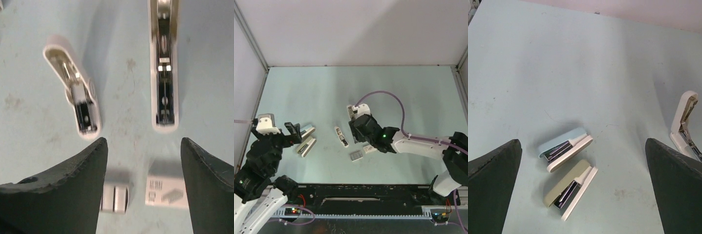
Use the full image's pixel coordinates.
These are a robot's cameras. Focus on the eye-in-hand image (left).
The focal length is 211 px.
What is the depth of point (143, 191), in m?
0.238
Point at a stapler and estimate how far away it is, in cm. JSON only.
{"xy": [79, 104], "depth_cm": 22.7}
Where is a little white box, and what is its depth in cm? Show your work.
Pixel: (165, 190)
Edge pixels: (166, 206), (169, 177)
Size in the image = sqrt((169 - 166)^2 + (206 - 177)^2) = 29 px
Actual size ≈ 3.1 cm
Depth = focal length * actual size / size in the image = 211 * 3.1 / 29 = 22.6 cm
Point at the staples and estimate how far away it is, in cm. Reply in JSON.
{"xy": [115, 197], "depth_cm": 22.8}
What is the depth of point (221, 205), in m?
0.069
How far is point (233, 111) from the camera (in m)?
0.234
